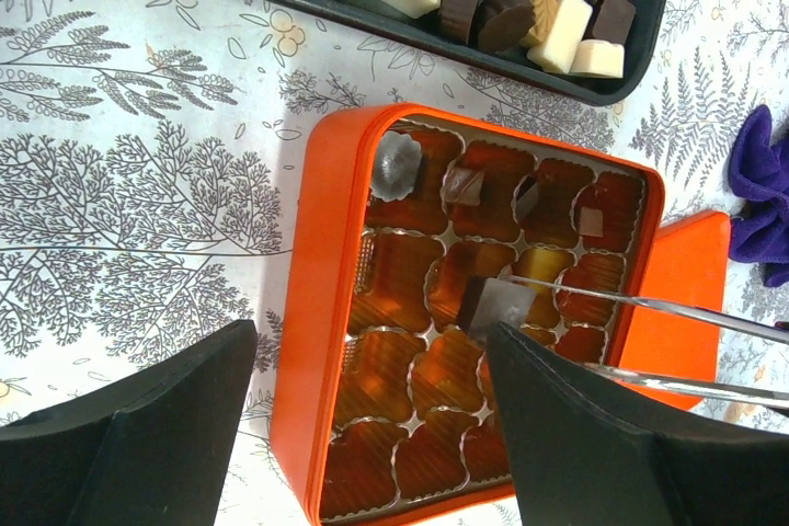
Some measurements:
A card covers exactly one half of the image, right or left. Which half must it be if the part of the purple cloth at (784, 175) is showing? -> left
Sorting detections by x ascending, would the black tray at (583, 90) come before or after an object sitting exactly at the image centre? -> after
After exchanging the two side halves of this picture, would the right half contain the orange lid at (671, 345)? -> no
